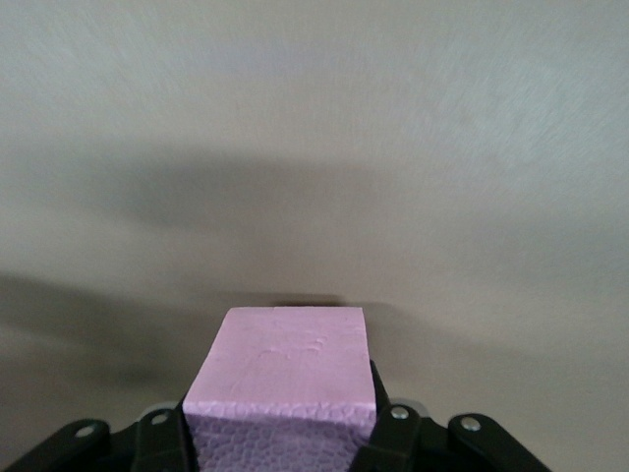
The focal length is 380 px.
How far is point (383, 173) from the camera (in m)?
0.17
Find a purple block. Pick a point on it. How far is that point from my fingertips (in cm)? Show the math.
Where the fingertips would meet: pixel (291, 376), depth ≈ 16.4 cm
Purple block: pixel (280, 398), depth ≈ 11.1 cm
Ahead = object depth - fingertip depth = 11.1 - 16.4 = -5.3 cm
Right of the fingertips ≈ 0.0 cm
Down from the fingertips ≈ -1.3 cm
Total distance = √(ahead² + right² + down²) = √((-5.3)² + 0.0² + (-1.3)²) = 5.5 cm
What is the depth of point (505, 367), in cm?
18.4
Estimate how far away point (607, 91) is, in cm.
15.2
